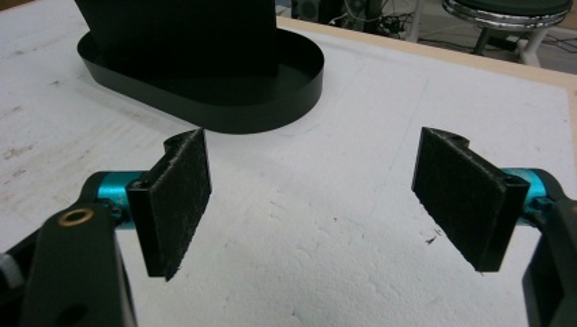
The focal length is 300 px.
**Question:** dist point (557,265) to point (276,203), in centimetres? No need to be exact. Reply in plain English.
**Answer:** The estimated distance from point (276,203) to point (557,265) is 16 cm.

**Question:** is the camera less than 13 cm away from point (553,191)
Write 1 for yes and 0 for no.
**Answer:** 1

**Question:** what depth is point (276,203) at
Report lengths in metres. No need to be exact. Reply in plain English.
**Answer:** The z-distance from the camera to point (276,203) is 0.21 m.

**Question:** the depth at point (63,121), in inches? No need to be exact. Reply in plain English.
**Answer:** Point (63,121) appears at a camera distance of 11 in.

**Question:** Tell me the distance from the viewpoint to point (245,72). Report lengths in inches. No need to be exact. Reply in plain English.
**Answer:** Point (245,72) has a depth from the camera of 13 in.

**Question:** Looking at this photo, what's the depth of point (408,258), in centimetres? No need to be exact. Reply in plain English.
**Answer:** The estimated depth of point (408,258) from the camera is 18 cm.

